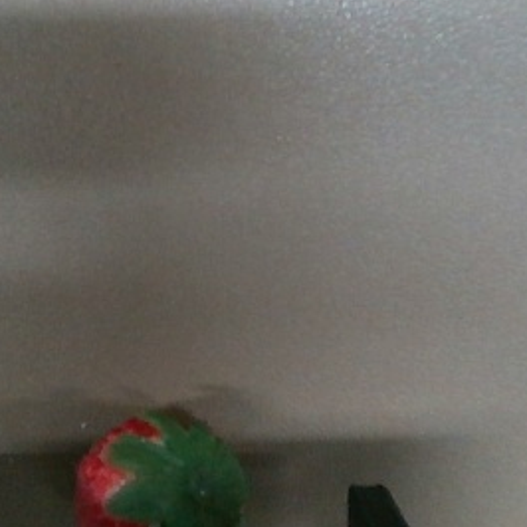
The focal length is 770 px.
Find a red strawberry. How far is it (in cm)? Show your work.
Location: (161, 488)
Opposite edges: (76, 502), (242, 502)
Size in pixels = 242 − 76 = 166 px
Real size ≈ 3.1 cm
Depth = focal length × real size / size in pixels = 770 × 3.1 / 166 = 14.4 cm
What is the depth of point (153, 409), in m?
0.155
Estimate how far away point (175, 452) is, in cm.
14.2
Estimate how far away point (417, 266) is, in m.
0.144
